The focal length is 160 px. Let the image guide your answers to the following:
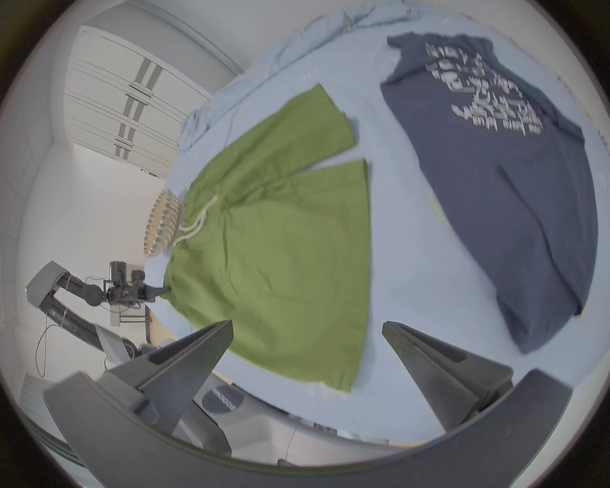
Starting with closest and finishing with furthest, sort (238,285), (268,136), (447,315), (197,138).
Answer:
(447,315)
(238,285)
(268,136)
(197,138)

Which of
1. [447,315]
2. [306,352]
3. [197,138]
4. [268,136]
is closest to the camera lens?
[447,315]

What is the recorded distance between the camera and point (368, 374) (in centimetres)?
13.4

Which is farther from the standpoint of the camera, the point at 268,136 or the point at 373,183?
the point at 268,136

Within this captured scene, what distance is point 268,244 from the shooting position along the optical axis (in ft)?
0.749

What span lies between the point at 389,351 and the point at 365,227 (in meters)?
0.127

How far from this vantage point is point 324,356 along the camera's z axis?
15.4 cm

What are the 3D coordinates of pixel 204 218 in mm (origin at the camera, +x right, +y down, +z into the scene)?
(-214, -55, 316)

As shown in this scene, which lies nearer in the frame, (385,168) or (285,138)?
(385,168)

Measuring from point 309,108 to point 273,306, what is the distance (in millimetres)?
355

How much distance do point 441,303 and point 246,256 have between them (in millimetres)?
251

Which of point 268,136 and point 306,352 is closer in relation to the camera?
point 306,352

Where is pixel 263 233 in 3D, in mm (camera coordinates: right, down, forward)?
(-59, -15, 236)

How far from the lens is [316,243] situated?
7.49 inches

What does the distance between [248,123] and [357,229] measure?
0.457 metres

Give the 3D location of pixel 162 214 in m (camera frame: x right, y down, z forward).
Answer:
(-0.462, -0.097, 0.429)

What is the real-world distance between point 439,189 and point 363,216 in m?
0.085

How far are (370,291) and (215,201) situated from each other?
30.6 cm

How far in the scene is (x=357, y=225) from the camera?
0.170m

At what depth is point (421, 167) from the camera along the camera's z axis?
14.6 cm

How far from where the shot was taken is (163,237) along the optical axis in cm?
44.6

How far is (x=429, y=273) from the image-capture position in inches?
5.04

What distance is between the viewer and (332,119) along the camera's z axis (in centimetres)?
19.5
